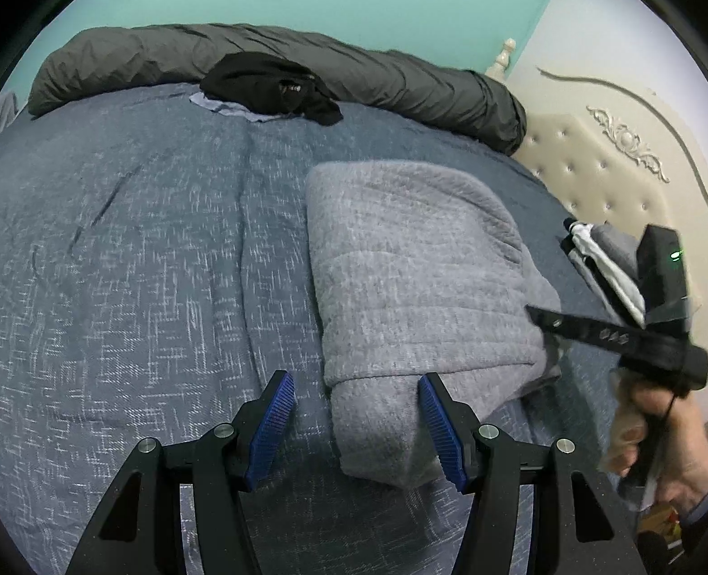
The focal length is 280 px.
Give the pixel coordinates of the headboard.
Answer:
(593, 171)

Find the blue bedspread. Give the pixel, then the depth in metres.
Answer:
(128, 288), 0.156 metres

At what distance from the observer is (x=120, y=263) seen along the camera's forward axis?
0.16 metres

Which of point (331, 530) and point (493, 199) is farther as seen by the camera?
point (493, 199)

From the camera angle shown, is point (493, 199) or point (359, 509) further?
point (493, 199)

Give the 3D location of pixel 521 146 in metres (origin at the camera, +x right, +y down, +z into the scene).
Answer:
(0.663, -0.573, 0.856)

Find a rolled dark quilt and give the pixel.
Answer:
(309, 62)

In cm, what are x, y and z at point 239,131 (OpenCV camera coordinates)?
(-18.8, -25.9, 37.7)

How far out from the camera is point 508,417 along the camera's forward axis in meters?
0.20

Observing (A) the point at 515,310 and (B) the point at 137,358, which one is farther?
(A) the point at 515,310

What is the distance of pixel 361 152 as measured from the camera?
0.46m

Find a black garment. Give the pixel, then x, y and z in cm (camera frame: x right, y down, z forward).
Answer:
(268, 87), at (-16.6, -39.6, 42.3)

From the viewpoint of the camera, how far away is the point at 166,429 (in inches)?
4.61

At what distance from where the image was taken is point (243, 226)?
0.777 ft

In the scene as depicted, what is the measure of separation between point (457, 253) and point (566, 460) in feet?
0.55

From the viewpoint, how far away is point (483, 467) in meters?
0.06

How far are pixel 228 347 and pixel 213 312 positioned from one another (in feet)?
0.10

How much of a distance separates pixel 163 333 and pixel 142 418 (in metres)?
0.06

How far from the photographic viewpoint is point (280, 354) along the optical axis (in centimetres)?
17.4

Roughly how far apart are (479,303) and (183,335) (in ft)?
0.65

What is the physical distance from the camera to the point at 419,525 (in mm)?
126
